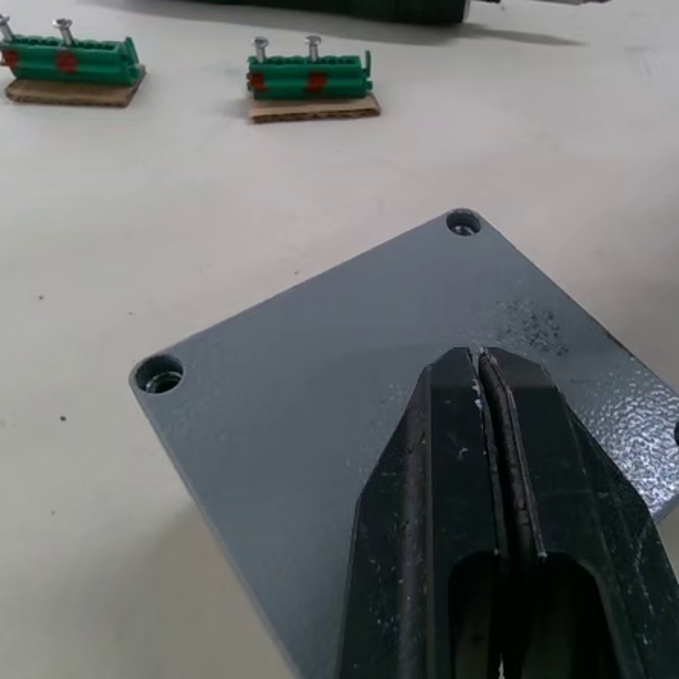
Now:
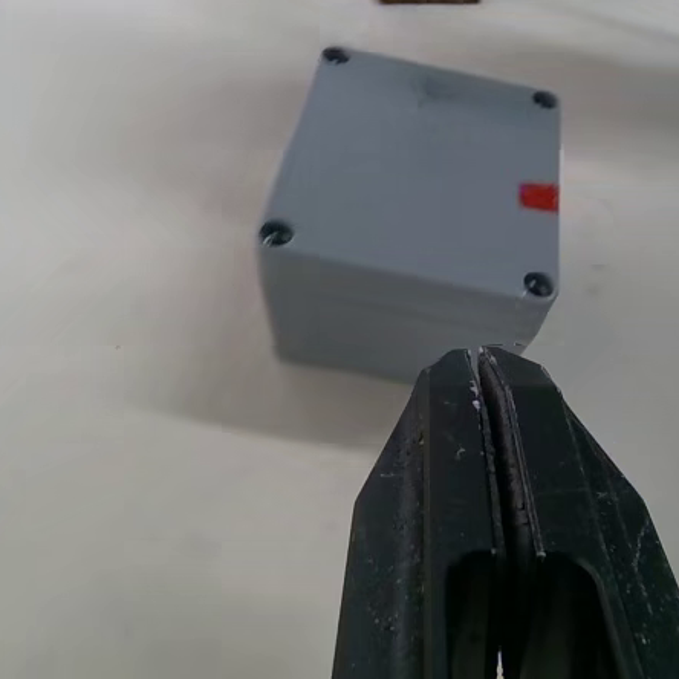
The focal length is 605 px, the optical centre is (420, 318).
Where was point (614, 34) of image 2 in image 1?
[532, 105]
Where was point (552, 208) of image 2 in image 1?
hidden
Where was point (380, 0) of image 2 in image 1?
[253, 120]
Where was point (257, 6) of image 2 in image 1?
[105, 151]
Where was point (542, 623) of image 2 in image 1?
on the gripper
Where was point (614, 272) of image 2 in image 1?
hidden
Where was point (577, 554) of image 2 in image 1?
on the gripper
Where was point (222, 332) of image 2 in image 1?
[79, 652]
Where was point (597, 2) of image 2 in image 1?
[505, 71]
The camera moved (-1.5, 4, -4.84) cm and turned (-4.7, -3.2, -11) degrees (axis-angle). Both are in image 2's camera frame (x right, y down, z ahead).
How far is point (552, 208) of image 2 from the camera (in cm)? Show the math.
In image 1: hidden, so can't triangulate
Estimated depth ~ 15.3 cm
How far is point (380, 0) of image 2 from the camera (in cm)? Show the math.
In image 1: (253, 120)
Lens distortion: small
Without the rotation = (253, 120) rotated by (4.7, 3.2, 11) degrees = (330, 40)
Shift in x = 330 - 380 = -50 px
Pixels from centre = 330 - 420 = -90 px
Depth = (focal length * move right - pixels from centre * move ahead) / shift = (605 * (-1.5) - (-90) * (-4.84)) / (-50) = (-907.5 - 435.6) / (-50) = -1343.1 / (-50) = 26.9 cm
